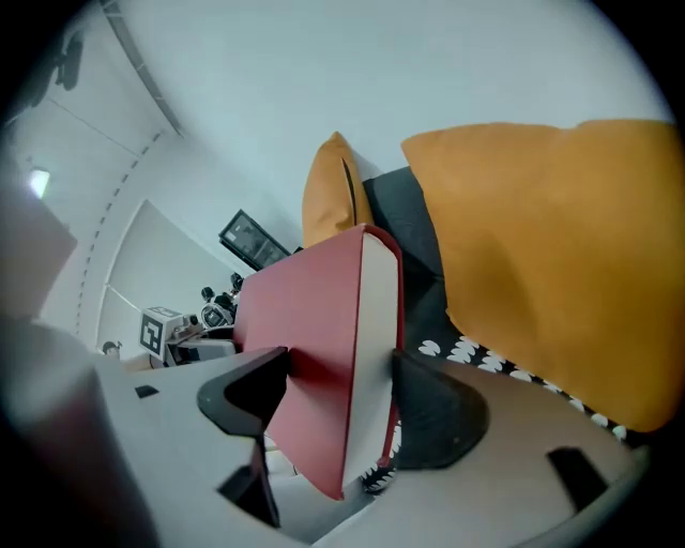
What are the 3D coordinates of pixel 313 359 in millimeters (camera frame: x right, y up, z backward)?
(-16, -47, -82)

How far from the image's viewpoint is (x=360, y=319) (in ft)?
0.242

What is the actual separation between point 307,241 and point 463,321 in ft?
1.548

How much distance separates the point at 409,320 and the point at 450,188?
354mm

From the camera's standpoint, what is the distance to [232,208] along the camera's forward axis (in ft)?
6.125

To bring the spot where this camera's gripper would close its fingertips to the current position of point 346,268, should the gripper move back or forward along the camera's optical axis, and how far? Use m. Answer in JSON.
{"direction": "back", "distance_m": 0.022}

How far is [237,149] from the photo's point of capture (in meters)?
0.888

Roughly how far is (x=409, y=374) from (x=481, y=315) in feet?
0.718

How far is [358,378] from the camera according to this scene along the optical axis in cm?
6.7

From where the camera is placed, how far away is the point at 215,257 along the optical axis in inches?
79.74

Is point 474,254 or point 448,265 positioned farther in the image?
point 448,265

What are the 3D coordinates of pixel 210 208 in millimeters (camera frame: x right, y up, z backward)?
(-1808, 895, -1754)

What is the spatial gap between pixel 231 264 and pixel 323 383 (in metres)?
2.676

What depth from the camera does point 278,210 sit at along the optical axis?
5.995 feet

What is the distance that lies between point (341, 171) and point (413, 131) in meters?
0.201

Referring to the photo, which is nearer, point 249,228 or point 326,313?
point 326,313

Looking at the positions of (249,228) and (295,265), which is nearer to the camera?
(295,265)

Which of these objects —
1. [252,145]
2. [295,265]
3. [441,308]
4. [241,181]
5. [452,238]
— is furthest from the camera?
[241,181]

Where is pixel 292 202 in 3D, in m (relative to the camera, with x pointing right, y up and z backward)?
(-0.385, 0.542, -1.149)

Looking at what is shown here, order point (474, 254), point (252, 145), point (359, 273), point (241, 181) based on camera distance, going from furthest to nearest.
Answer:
1. point (241, 181)
2. point (252, 145)
3. point (474, 254)
4. point (359, 273)

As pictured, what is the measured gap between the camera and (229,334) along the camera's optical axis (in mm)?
267

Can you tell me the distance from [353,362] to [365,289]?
0.035 m

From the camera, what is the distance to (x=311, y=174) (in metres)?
0.446

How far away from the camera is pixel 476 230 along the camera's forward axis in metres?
0.131

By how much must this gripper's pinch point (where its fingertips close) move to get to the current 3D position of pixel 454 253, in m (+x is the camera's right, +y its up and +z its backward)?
(0.147, 0.079, -0.074)

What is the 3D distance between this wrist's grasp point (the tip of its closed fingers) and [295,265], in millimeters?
64

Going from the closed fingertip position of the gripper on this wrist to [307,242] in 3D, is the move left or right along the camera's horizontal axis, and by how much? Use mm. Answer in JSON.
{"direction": "left", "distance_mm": 109}
